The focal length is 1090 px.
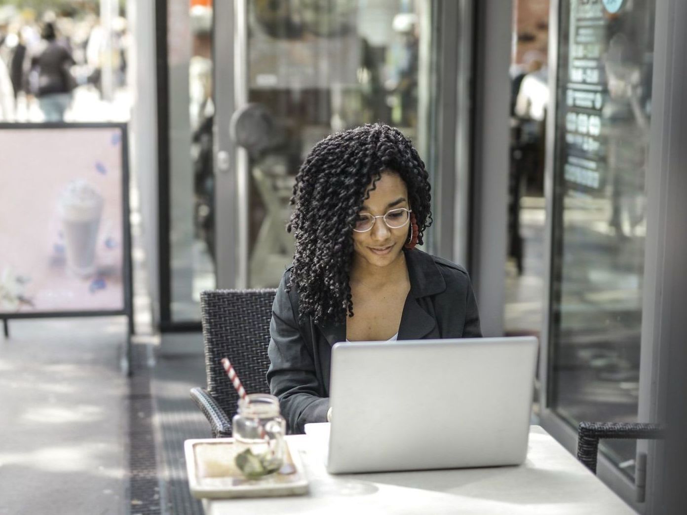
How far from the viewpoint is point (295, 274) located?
103 inches

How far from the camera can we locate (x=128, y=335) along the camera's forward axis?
554cm

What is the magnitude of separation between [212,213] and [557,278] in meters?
2.14

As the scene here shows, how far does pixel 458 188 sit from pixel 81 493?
2.46m

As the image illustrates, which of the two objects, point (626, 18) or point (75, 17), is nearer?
point (626, 18)

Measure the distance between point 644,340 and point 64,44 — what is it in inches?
399

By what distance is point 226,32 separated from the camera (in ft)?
18.0

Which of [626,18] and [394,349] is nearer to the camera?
[394,349]

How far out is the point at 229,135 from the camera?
18.1 ft

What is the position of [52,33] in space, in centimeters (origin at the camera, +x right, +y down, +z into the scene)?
(-315, -242, 1180)

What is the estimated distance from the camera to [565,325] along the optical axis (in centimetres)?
423

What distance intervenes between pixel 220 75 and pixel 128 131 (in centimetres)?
55

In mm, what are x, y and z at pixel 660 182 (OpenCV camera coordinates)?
(916, -218, 3154)

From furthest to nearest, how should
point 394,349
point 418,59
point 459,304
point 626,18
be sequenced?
point 418,59 > point 626,18 > point 459,304 > point 394,349

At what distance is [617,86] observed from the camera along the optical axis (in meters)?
3.74

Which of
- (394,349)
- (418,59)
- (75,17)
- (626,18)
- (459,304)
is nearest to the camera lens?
(394,349)

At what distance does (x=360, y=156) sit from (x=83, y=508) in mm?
1847

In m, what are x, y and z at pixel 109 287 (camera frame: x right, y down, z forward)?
(-1.20, 0.15, 5.61)

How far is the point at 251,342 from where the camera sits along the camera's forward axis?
9.88ft

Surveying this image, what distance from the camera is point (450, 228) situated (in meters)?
5.45

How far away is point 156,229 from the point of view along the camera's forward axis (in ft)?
19.0

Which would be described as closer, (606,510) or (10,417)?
(606,510)

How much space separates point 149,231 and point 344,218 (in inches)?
166
